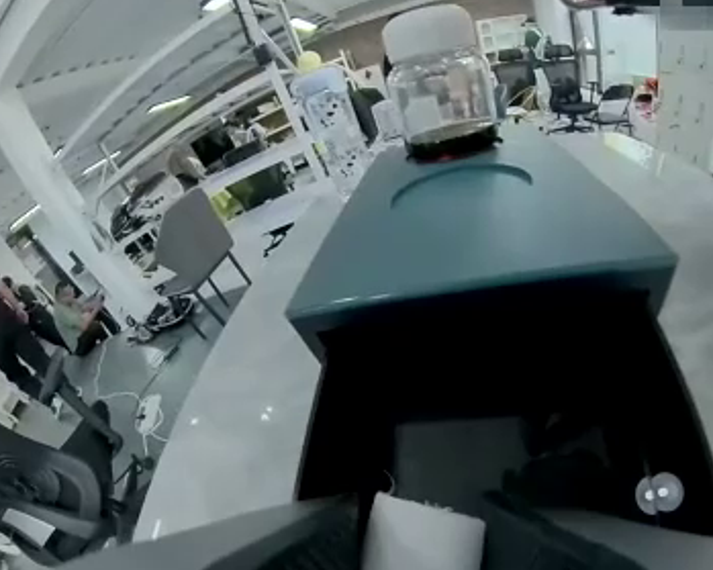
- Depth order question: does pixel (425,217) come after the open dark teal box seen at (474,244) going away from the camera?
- yes
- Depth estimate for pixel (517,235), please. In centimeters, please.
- 11.4 centimeters
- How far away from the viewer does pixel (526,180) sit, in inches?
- 6.1 inches
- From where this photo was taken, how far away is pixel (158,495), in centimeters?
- 20.5 centimeters
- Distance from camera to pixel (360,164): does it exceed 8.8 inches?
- yes
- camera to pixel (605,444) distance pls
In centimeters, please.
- 10.7 centimeters
